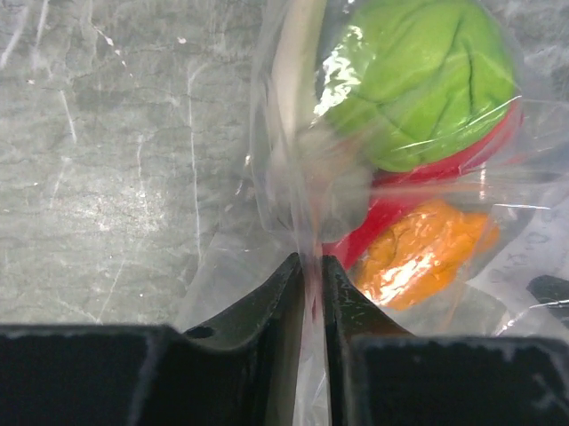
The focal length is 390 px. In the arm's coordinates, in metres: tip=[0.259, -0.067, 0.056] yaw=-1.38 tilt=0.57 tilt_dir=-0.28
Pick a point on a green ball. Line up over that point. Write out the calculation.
Green ball: at (420, 90)
Spot straight below the gripper: (296, 227)
Offset right in the image ≈ 0.044 m
Offset up in the image ≈ 0.062 m
Image right, in the arm's axes = (cos(yaw), sin(yaw)) = (cos(-1.38), sin(-1.38)) = (0.190, -0.982)
Image up, in the arm's axes = (-sin(yaw), cos(yaw)) = (0.982, 0.190)
Move = offset right · image right + offset up · image up = 0.044 · (0.190, -0.982) + 0.062 · (0.982, 0.190) = (0.069, -0.031) m
Target = tip + move = (0.259, -0.067) + (0.069, -0.031) = (0.328, -0.098) m
Length of the move = √(0.069² + (-0.031)²) = 0.076 m
Lined up already (within 0.02 m)? 0.076 ≥ 0.02, so no
